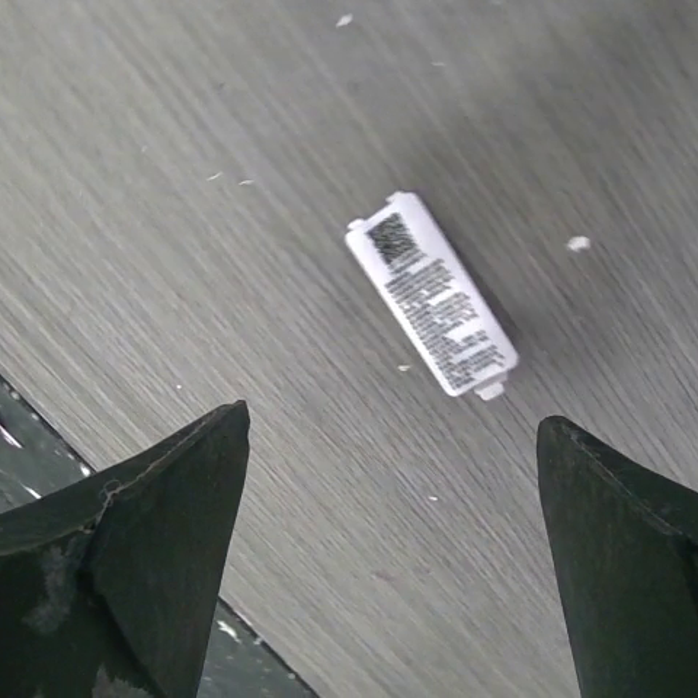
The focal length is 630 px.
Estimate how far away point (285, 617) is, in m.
0.253
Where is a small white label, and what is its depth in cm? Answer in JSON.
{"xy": [396, 240], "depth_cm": 17.3}
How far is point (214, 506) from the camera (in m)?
0.124
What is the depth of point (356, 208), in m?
0.173
